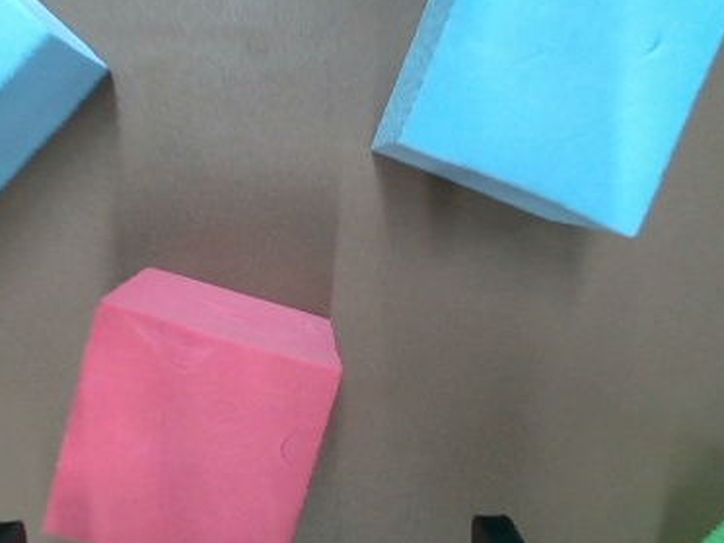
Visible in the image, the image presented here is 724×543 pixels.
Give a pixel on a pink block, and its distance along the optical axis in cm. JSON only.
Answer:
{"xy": [195, 450], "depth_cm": 17.7}

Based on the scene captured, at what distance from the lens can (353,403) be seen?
0.241 m

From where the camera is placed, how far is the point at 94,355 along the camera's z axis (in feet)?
0.563

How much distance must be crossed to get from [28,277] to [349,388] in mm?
106

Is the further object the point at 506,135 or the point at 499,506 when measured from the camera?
the point at 499,506

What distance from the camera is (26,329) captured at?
22.7cm

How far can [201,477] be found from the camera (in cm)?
17.8

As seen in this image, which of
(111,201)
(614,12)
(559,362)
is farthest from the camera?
(559,362)

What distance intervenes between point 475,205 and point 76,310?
0.128 meters

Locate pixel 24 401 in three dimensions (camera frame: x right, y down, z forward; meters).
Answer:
(-0.107, 0.041, 0.230)

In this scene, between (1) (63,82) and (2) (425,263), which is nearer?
(1) (63,82)

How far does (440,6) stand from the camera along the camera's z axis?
19.1cm

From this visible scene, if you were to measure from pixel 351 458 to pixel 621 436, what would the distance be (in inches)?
3.46

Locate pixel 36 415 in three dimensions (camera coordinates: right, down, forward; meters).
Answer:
(-0.103, 0.046, 0.231)

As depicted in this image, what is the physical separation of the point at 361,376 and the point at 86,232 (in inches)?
3.80

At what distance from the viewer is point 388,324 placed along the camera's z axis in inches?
9.38

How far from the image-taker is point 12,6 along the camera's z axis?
6.33 inches

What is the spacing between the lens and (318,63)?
22.6 cm
